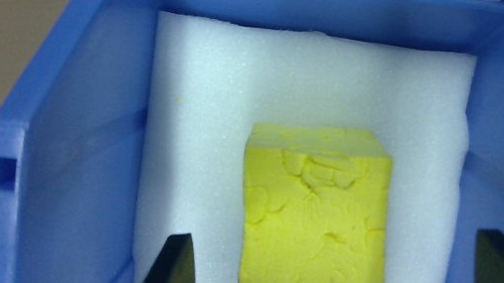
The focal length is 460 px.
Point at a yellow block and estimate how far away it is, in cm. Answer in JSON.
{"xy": [316, 207], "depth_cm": 18.7}
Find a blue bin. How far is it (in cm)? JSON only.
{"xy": [54, 136], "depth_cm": 15.5}
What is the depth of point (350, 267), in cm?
18.9
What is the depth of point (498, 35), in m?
0.22
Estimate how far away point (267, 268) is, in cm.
18.9
